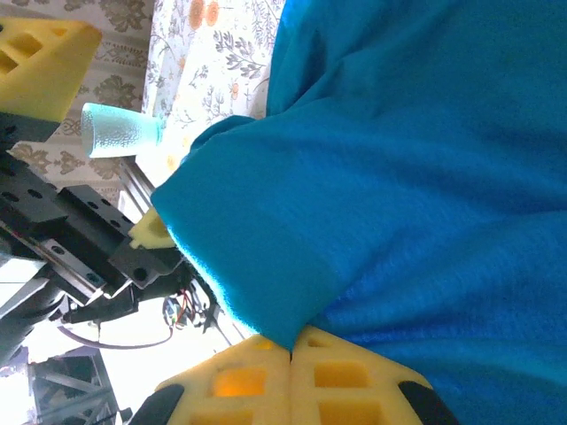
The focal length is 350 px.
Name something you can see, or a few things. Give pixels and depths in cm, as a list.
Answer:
- inside-out t-shirt (425, 177): 18.4 cm

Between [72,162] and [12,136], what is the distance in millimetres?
543

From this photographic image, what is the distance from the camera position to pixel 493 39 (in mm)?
186

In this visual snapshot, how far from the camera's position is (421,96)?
0.210 meters

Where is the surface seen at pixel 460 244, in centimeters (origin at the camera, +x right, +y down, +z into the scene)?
(8.7, 1.6, 17.2)

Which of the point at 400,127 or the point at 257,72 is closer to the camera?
the point at 400,127

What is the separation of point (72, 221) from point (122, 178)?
0.583 m

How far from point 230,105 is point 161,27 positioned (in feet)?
0.760

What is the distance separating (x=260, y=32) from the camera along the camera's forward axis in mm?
341

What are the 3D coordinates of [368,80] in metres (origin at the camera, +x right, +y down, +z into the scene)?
(0.055, -0.087, 0.228)

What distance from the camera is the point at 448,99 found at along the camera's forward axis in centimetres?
20.1

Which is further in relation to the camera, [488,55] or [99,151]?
[99,151]

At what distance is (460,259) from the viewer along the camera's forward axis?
0.166 metres

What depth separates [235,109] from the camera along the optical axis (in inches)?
15.11

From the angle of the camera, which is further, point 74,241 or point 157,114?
point 157,114

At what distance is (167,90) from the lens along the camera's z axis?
0.511m

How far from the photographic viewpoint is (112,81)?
61.9 centimetres

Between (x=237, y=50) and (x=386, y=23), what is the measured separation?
0.195 metres
